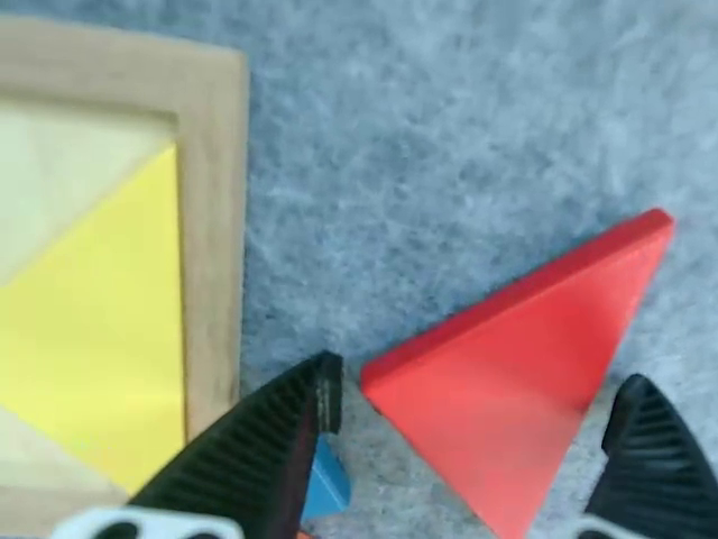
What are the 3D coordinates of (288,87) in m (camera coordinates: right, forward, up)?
(-0.014, 0.087, 0.031)

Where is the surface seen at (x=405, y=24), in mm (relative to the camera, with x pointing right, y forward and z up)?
(5, 82, 39)

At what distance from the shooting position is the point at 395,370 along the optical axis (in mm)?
106

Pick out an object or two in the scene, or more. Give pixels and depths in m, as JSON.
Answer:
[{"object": "tray", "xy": [213, 224], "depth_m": 0.090}, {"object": "yellow triangle", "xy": [101, 336], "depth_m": 0.101}, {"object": "red triangle", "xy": [527, 361], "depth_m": 0.104}, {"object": "grey carpet", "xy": [449, 135], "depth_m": 0.090}]

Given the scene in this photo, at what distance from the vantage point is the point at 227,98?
0.264ft

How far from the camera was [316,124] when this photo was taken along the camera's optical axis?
9.0 centimetres

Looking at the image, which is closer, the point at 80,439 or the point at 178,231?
the point at 178,231

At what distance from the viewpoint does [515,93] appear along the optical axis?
86 mm

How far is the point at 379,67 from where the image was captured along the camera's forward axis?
0.278ft

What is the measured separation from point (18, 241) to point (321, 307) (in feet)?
0.195

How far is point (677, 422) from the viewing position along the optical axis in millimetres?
93

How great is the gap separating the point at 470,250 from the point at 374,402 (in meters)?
0.039

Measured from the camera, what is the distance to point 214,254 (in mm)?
93

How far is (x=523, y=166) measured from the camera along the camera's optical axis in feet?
0.303

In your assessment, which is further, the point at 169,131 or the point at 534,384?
the point at 534,384

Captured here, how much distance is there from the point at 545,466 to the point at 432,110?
8.7 cm

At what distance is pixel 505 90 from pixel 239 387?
0.084m
